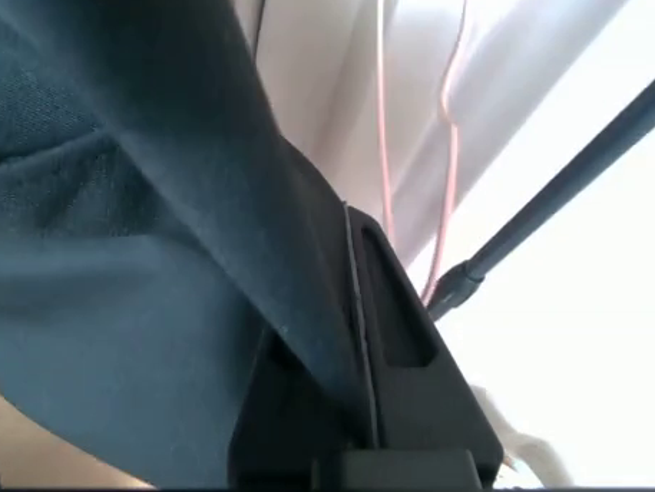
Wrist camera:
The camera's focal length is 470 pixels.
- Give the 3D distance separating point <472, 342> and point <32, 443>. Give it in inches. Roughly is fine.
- 39 in.
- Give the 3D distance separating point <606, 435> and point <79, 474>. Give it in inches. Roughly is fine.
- 43 in.
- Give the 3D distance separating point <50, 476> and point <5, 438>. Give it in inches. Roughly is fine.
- 5 in.
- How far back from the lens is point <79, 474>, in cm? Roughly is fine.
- 97 cm.
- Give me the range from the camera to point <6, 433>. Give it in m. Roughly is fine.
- 0.97 m.
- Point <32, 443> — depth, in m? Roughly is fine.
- 0.97 m.
